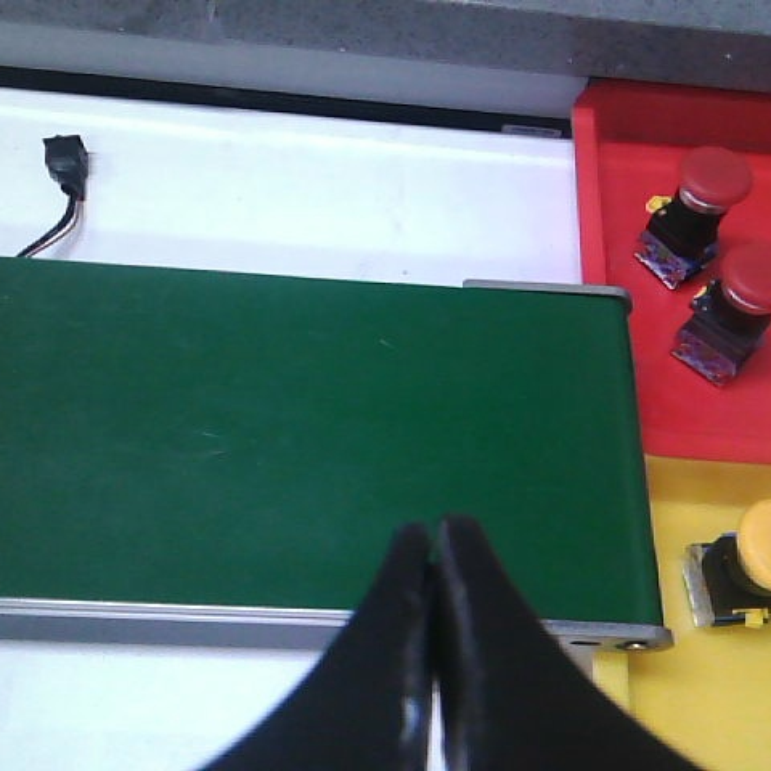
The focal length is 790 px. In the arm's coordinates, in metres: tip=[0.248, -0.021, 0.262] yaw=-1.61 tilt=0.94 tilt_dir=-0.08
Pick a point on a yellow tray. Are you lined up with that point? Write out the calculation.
Yellow tray: pixel (770, 697)
Spot straight below the gripper: below the picture
Gap right in the picture ≈ 0.150 m
Gap up in the picture ≈ 0.030 m
Picture right, in the arm's axes = (cos(yaw), sin(yaw)) = (cos(-1.61), sin(-1.61)) = (-0.039, -0.999)
Picture up, in the arm's axes = (-sin(yaw), cos(yaw)) = (0.999, -0.039)
Move = gap right * picture right + gap up * picture up = 0.150 * (-0.039, -0.999) + 0.030 * (0.999, -0.039) = (0.024, -0.151) m
New position = tip + move = (0.248, -0.021) + (0.024, -0.151) = (0.272, -0.172) m
Length of the move = sqrt(0.024^2 + (-0.151)^2) = 0.153 m
Lined up (within 0.02 m)? 0.153 >= 0.02, so no
